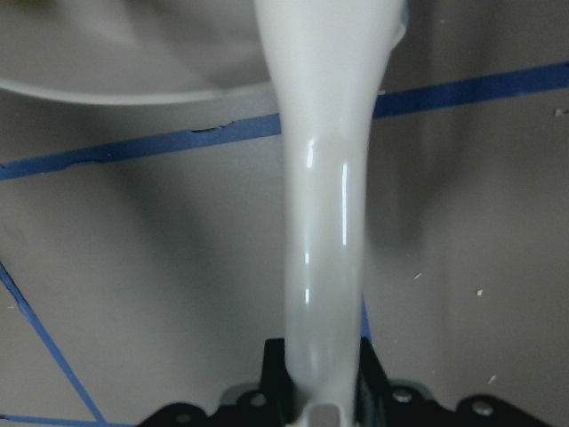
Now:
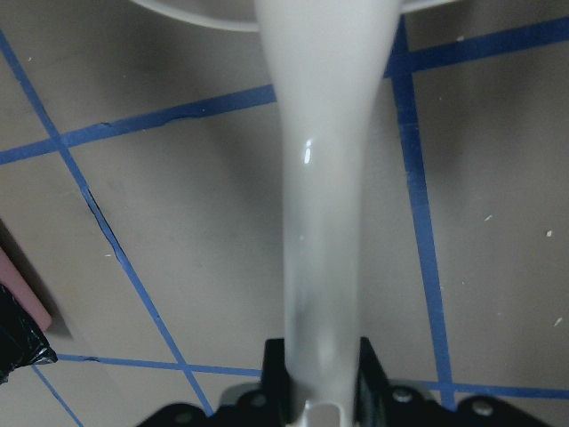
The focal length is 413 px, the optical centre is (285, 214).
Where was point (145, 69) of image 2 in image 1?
[40, 108]
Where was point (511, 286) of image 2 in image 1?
[444, 344]
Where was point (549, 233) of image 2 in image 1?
[480, 292]
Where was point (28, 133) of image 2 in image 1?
out of view
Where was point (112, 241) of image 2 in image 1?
[14, 292]
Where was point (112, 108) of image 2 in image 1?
[4, 148]
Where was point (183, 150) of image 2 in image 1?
[89, 197]
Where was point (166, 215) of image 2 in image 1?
[74, 266]
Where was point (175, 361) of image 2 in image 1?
[93, 419]
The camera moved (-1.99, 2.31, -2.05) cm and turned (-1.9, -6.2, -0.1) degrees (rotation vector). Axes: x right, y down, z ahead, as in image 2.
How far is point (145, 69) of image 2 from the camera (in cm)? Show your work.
In image 1: (40, 108)
Lens distortion: small
Corrected for the turn = (40, 108) rotated by (1.9, 6.2, 0.1) degrees = (95, 99)
Disparity in x = 95 - 145 = -50 px
Pixels from centre = 95 - 285 = -190 px
Depth = (focal length * move right - pixels from centre * move ahead) / disparity = (413 * (-1.99) - (-190) * (-2.05)) / (-50) = (-821.87 - 389.5) / (-50) = -1211.37 / (-50) = 24.2 cm
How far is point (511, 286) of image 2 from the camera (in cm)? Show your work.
In image 1: (444, 344)
Lens distortion: small
Corrected for the turn = (444, 344) rotated by (1.9, 6.2, 0.1) degrees = (496, 335)
Disparity in y = 335 - 286 = 49 px
Pixels from centre = 335 - 214 = 121 px
Depth = (focal length * move down - pixels from centre * move ahead) / disparity = (413 * 2.31 - 121 * (-2.05)) / 49 = (954.03 - (-248.05)) / 49 = 1202.08 / 49 = 24.5 cm
